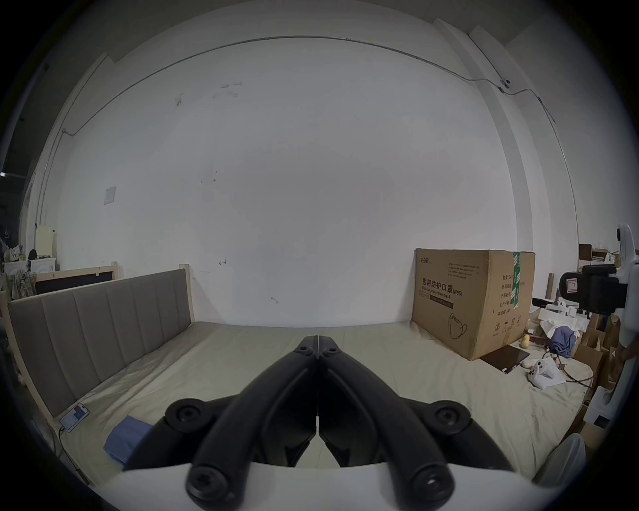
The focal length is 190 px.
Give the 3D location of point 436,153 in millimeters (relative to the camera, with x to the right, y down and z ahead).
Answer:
(903, -797, 1150)

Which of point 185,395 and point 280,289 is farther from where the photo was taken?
point 280,289

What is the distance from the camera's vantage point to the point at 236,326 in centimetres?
107.9

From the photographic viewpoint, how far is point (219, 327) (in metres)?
1.019

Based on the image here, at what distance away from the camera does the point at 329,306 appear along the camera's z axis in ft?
3.766

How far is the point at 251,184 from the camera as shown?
1.090 m

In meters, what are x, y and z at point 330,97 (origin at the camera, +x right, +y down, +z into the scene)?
(0.079, -1.198, 1.093)

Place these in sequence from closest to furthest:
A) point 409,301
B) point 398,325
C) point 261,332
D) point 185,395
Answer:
1. point 185,395
2. point 261,332
3. point 398,325
4. point 409,301

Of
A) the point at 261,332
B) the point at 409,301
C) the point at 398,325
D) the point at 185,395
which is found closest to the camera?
the point at 185,395

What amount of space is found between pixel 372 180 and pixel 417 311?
0.920m

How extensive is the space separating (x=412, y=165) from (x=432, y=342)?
1.151 m

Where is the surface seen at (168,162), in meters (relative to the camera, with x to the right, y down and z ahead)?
(-1.155, -0.719, 1.016)

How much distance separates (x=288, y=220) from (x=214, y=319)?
0.821 meters

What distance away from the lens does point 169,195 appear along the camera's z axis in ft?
3.396

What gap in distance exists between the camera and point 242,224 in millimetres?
1097

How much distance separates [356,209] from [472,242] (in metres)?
1.033

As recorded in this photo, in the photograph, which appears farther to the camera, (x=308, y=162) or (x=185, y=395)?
(x=308, y=162)

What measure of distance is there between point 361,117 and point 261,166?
0.803 m

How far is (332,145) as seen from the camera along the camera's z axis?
1.111m

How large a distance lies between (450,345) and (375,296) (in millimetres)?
561

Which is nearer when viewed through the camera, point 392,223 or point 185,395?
point 185,395

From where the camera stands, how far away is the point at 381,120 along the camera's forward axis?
3.671ft

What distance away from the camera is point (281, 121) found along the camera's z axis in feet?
3.547
